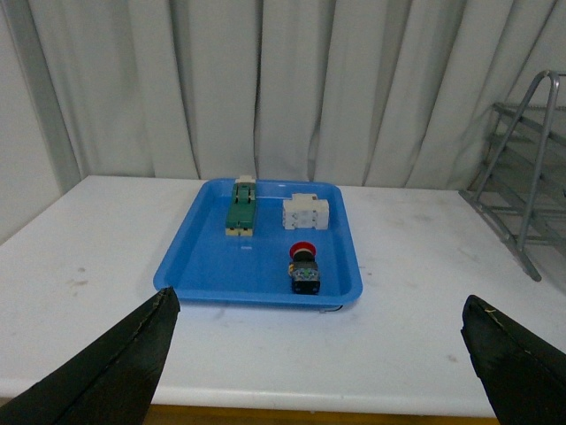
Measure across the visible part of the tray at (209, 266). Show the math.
Real span: about 26.2 cm
Edge pixels: (175, 237), (353, 247)
Apparent span = sqrt((353 - 175)^2 + (247 - 237)^2) = 178 px
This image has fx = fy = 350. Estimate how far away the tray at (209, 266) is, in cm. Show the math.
Distance from the camera = focal length * real span / apparent span = 350 * 26.2 / 178 = 51.5 cm
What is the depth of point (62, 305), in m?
0.445
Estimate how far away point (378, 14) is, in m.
0.552
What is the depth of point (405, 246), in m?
0.571
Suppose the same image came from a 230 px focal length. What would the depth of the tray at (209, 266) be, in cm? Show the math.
Distance from the camera = focal length * real span / apparent span = 230 * 26.2 / 178 = 33.9 cm
